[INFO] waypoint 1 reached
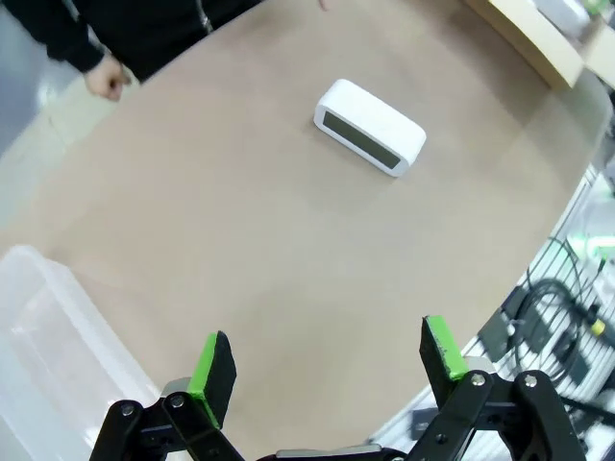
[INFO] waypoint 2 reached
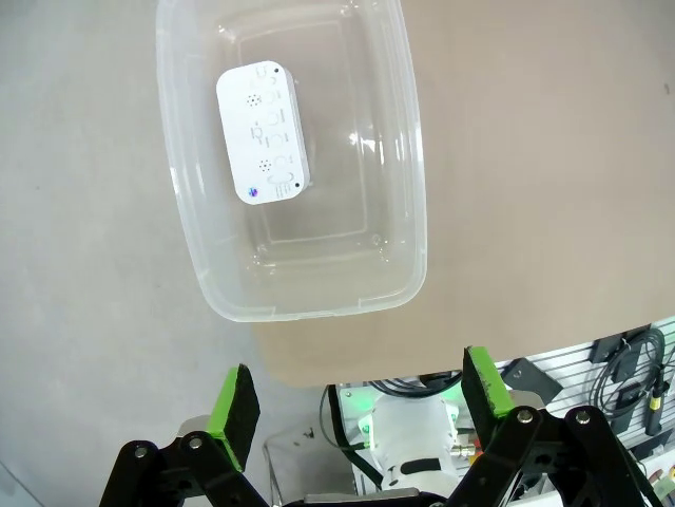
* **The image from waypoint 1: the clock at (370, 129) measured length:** 0.132 m
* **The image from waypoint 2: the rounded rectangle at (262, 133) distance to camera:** 0.344 m
